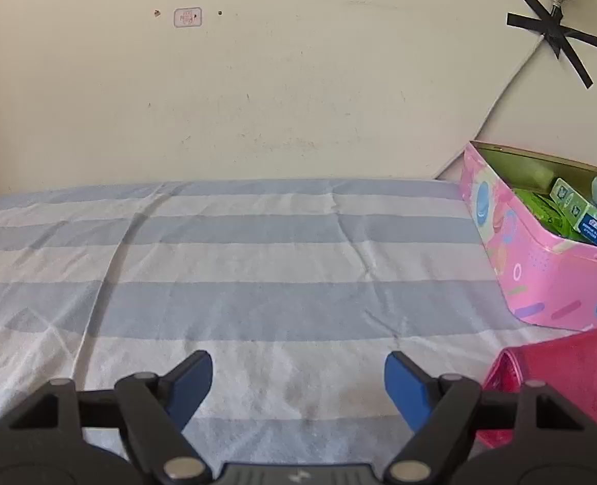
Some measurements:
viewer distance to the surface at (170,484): 0.054 m
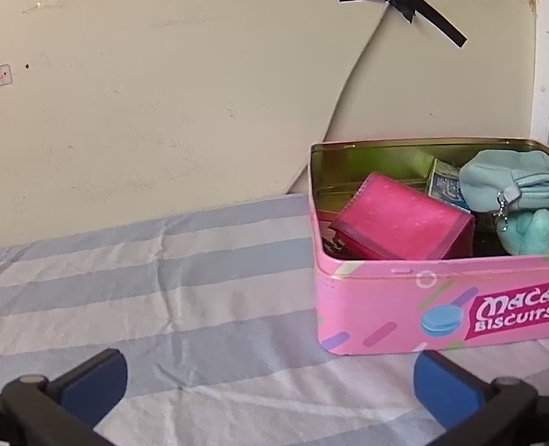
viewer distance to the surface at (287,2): 0.473 m
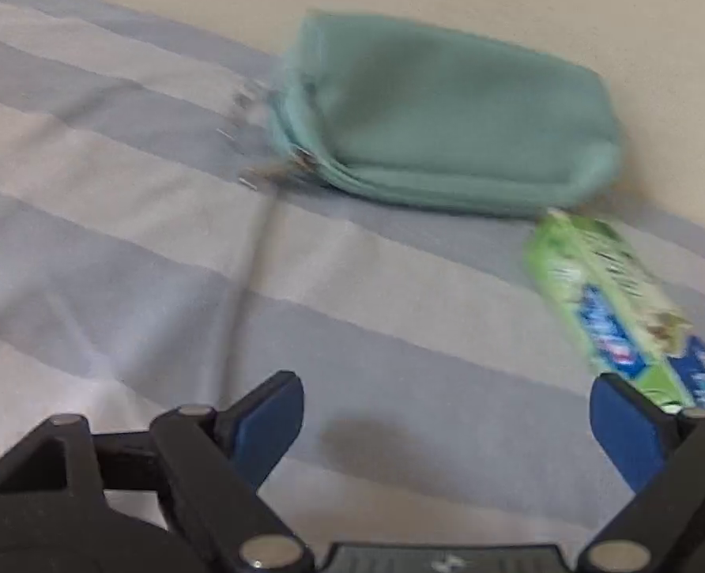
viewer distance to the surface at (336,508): 0.158 m
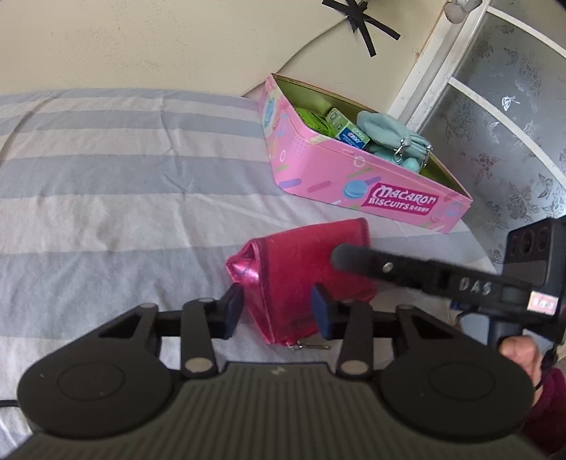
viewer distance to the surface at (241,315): 0.159 m
